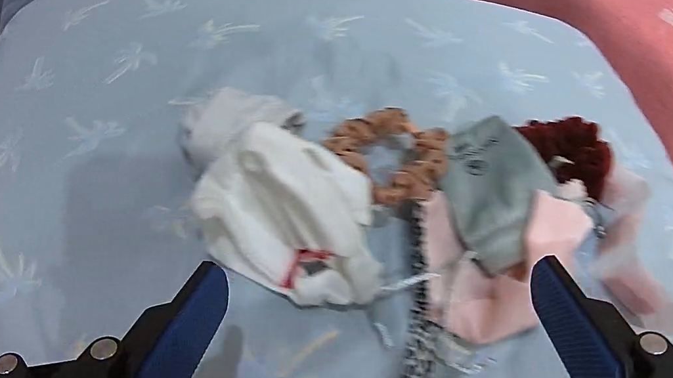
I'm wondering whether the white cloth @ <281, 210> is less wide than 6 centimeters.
no
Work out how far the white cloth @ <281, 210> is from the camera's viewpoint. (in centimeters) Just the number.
17.0
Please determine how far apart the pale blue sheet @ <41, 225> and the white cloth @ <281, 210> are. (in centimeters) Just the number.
15.5
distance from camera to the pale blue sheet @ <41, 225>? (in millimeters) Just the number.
170
